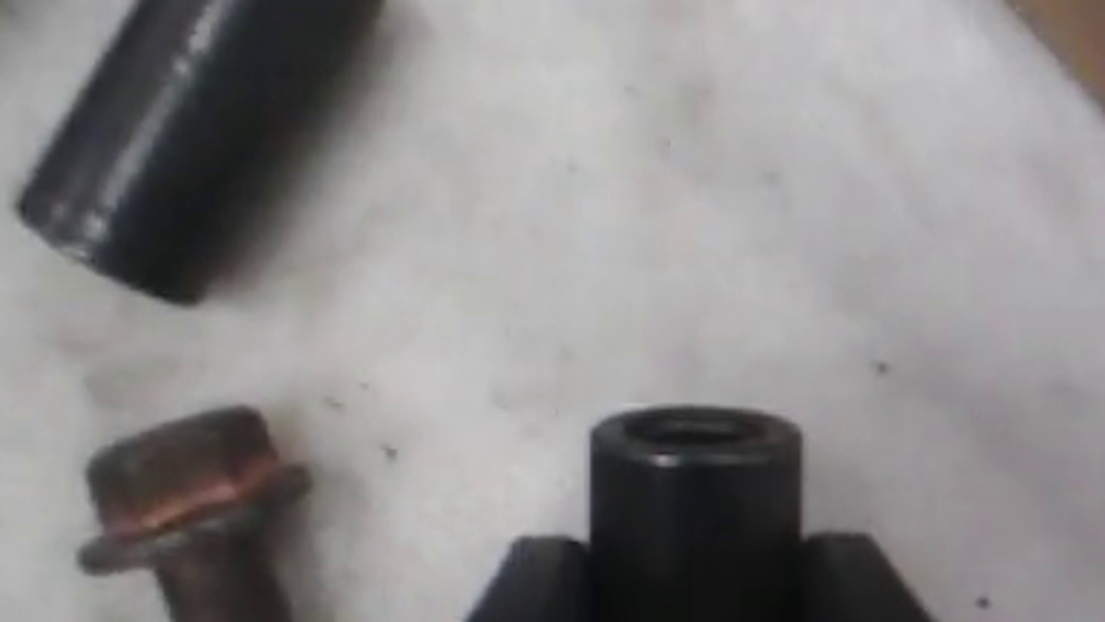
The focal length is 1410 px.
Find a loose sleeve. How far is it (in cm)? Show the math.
Pixel: (194, 90)
Edge pixels: (110, 45), (278, 146)
Apparent size = sqrt((278 - 110)^2 + (146 - 45)^2) = 196 px
Actual size ≈ 1.6 cm
Distance from the camera = focal length * actual size / apparent size = 1410 * 1.6 / 196 = 11.5 cm
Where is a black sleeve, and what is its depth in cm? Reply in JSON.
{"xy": [689, 488], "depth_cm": 10.4}
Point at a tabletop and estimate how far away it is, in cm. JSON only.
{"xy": [640, 53], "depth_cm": 13.5}
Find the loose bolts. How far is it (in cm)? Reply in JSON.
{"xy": [220, 603], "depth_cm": 11.9}
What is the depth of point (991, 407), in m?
0.137
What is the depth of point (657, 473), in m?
0.104
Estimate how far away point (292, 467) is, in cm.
12.3
